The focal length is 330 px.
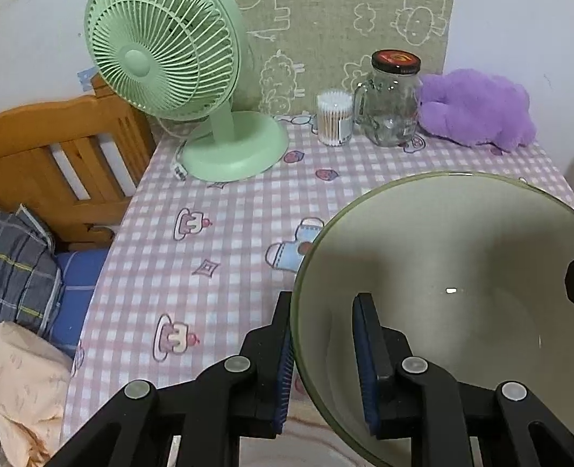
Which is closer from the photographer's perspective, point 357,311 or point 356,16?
point 357,311

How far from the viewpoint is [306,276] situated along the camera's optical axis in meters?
0.113

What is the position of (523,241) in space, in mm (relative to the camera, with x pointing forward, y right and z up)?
(123, 107, -5)

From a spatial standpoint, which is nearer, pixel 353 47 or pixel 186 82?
pixel 186 82

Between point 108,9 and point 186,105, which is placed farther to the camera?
point 186,105

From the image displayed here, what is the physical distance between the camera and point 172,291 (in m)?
0.359

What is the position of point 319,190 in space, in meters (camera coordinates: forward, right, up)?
(0.439, 0.043, 0.057)

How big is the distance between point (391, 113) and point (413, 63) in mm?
82

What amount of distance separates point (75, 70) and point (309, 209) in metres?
0.530

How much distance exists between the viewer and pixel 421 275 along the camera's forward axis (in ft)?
0.481

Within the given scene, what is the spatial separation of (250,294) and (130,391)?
283 millimetres

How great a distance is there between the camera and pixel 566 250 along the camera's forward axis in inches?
4.08

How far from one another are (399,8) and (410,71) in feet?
0.433

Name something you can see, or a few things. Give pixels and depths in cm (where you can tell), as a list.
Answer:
- wide olive-green glazed bowl (455,308): 14.2 cm
- clear glass jar (388,103)
- cotton-swab tub (334,117): 46.0 cm

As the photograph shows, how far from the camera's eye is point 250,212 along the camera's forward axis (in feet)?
1.399

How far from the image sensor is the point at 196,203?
444 mm

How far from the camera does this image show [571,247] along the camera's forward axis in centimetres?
10.1

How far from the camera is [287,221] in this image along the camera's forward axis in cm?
41.0
